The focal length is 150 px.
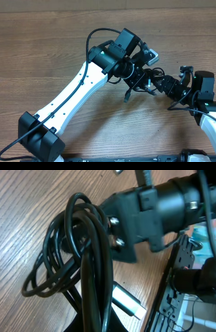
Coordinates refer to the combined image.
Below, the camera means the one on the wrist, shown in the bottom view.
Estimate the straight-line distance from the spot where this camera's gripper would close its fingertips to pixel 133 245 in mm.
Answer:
66

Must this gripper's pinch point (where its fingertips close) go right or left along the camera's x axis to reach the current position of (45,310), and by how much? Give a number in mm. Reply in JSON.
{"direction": "left", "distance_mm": 113}

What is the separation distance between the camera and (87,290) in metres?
0.071

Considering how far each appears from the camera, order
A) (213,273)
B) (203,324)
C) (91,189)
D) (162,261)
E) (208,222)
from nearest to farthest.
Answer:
1. (208,222)
2. (213,273)
3. (91,189)
4. (162,261)
5. (203,324)

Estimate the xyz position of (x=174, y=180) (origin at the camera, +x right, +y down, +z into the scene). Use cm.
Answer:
(7.1, -7.6, 16.1)

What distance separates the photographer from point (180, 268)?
415 mm

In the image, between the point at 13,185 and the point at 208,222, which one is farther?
the point at 13,185

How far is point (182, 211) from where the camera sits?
157mm

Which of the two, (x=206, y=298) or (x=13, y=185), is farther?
(x=206, y=298)

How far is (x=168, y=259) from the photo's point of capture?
0.438m

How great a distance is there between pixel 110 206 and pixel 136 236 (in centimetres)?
3.6

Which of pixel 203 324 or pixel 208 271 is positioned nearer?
pixel 208 271

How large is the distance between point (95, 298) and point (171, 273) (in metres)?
0.376

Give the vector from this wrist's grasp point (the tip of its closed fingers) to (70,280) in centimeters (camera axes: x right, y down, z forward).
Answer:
(-2.3, -1.1, 1.8)

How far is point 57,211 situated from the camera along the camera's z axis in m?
0.307

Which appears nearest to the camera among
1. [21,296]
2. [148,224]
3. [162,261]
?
[148,224]

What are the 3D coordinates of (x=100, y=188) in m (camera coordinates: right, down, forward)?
(-0.018, -0.155, 0.363)

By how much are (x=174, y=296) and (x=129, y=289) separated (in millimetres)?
130

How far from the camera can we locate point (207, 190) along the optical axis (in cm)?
15.0

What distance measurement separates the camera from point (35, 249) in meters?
0.277

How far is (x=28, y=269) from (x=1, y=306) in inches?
2.99

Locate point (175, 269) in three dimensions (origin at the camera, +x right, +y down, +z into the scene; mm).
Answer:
(182, 51, 407)

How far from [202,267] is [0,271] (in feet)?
1.319

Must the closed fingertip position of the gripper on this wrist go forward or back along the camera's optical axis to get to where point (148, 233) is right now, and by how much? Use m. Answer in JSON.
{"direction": "forward", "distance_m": 0.045}

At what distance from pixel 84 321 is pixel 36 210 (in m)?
0.286

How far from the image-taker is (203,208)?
158mm

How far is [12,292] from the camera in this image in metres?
0.250
